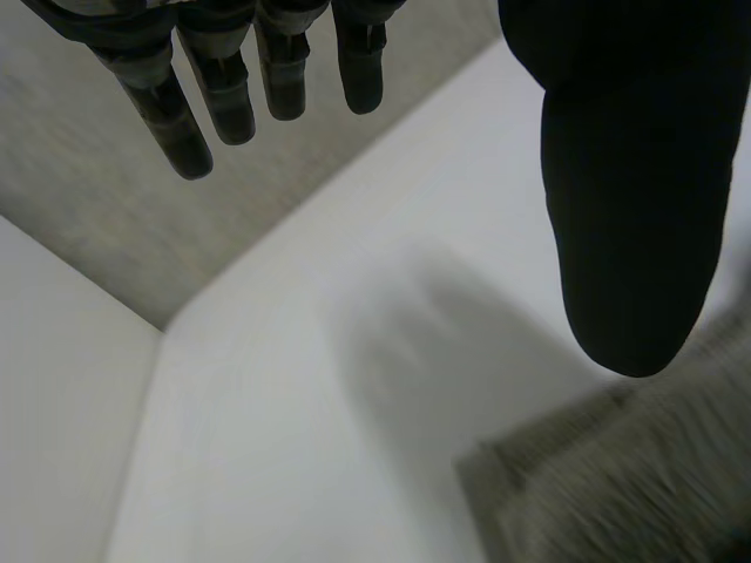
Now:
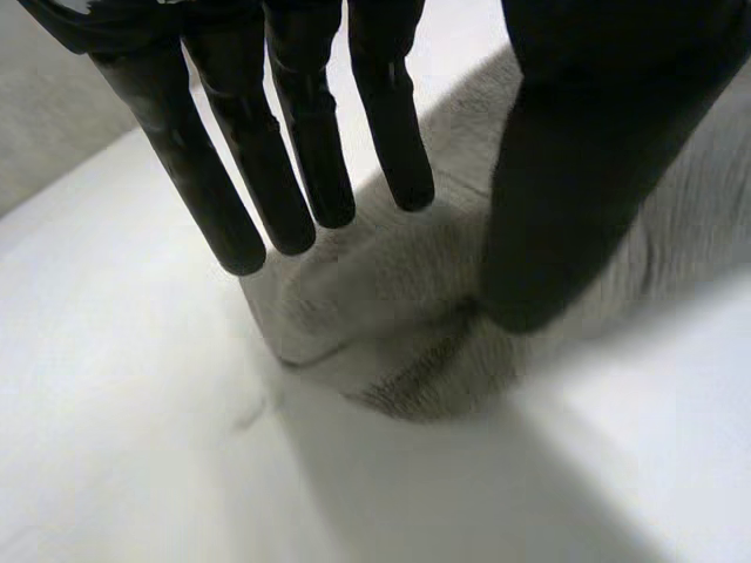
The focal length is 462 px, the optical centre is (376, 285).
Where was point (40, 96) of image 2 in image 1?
[219, 180]
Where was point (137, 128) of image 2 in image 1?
[311, 200]
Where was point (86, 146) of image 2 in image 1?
[260, 224]
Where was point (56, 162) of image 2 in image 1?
[233, 244]
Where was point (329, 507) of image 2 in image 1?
out of view
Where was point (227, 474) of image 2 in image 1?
out of view
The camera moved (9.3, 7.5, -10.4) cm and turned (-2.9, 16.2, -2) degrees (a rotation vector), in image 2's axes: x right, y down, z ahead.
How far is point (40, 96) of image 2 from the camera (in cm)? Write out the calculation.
Same point in image 1: (219, 180)
Lens distortion: small
Corrected for the turn = (219, 180) rotated by (2.9, -16.2, 2) degrees = (54, 128)
Parallax in y = 128 - 96 = 32 px
Pixels from centre = 128 - 285 = -157 px
Depth = (focal length * move down - pixels from centre * move ahead) / parallax = (462 * 7.5 - (-157) * (-10.4)) / 32 = (3465 - 1632.8) / 32 = 1832.2 / 32 = 57.3 cm
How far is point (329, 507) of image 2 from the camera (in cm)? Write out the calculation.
Same point in image 1: out of view, so can't triangulate
Depth by eye ~ 16.2 cm
